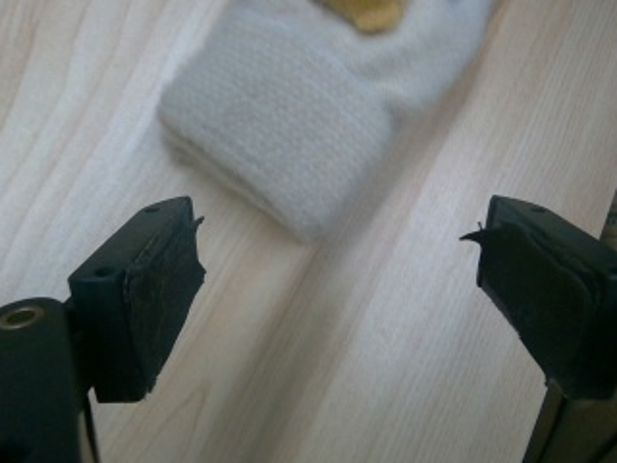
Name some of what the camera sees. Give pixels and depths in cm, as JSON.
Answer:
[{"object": "knitted cuff", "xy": [290, 124], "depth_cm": 13.9}]

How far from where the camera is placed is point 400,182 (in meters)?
0.179

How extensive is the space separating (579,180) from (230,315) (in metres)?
0.167

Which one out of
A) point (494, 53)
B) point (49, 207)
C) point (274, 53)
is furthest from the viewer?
point (494, 53)

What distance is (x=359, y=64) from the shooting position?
14.1cm

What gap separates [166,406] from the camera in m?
0.153

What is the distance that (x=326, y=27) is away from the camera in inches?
5.51

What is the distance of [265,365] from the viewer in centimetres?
15.9

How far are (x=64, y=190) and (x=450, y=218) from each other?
157mm

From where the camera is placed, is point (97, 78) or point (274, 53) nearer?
point (274, 53)

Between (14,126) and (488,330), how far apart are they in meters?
0.208

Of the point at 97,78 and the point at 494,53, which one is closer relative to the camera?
the point at 97,78

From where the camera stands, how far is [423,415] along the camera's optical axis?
6.42 inches

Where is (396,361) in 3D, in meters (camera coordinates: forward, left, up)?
(0.165, -0.035, -0.052)

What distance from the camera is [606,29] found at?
0.207 m

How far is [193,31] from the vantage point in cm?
18.1

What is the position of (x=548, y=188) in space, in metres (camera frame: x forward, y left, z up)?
(0.187, -0.108, 0.020)

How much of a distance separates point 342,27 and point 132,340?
0.118m
